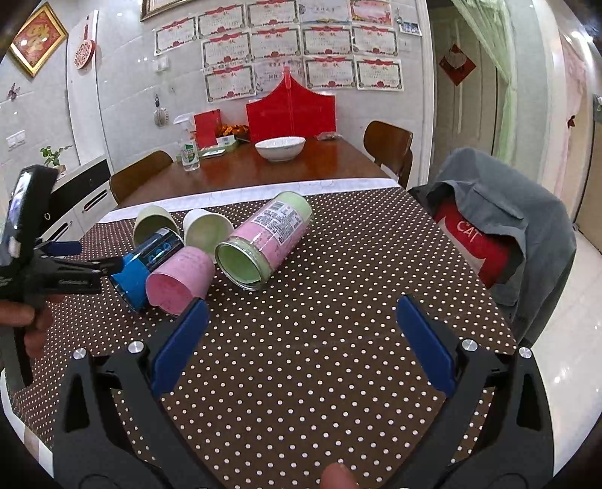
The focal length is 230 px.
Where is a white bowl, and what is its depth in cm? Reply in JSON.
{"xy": [277, 148], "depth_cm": 68.5}
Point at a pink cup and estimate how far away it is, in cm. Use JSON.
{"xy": [184, 277], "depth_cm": 21.6}
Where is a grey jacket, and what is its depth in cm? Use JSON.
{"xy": [500, 201], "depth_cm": 40.5}
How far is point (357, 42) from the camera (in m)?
0.926
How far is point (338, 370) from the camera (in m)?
0.179
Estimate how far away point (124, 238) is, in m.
0.400
